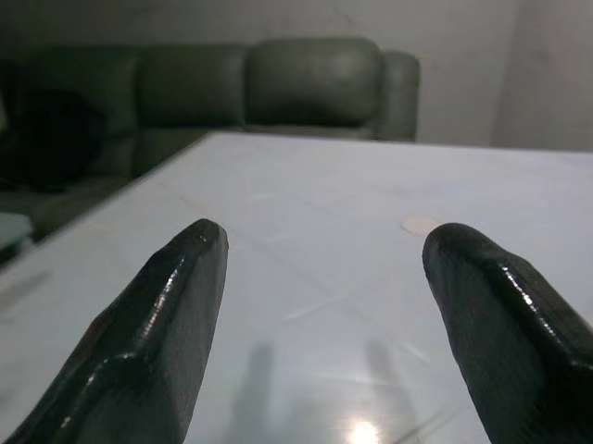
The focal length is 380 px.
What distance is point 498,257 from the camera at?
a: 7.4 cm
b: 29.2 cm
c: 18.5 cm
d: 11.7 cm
a
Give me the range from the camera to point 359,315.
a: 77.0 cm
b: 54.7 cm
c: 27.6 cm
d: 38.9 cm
c
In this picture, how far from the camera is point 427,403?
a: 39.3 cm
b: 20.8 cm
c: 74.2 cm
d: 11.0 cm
b
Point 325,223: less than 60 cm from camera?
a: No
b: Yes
b
